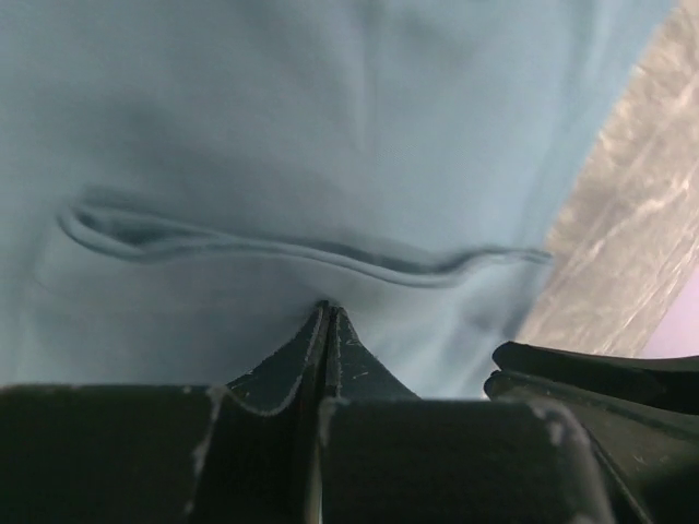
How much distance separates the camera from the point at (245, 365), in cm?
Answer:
15.7 cm
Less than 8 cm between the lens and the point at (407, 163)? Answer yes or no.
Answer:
no
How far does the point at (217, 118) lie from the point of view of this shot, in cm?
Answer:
11.5 cm
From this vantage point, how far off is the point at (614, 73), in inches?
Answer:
8.6 in
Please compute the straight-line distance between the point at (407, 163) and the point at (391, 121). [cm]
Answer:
1.9 cm
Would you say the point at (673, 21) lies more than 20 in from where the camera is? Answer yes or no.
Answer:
no
